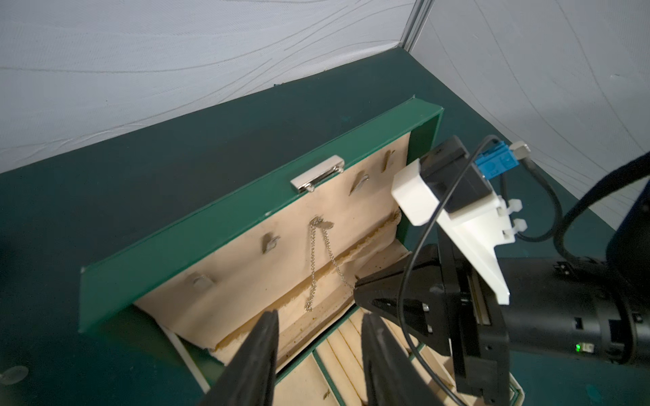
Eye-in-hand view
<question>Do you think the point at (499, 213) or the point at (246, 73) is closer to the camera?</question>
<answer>the point at (499, 213)</answer>
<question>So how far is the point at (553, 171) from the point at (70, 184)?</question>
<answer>88 cm</answer>
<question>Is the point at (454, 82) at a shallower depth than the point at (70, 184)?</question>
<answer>no</answer>
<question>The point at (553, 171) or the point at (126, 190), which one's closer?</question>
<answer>the point at (126, 190)</answer>
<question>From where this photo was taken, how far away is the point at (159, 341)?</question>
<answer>12 cm</answer>
